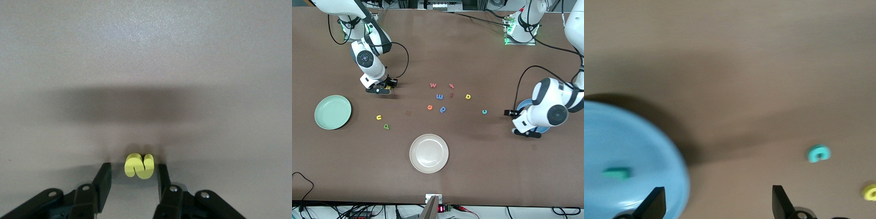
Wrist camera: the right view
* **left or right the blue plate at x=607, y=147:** left
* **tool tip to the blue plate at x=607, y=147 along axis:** 6 cm
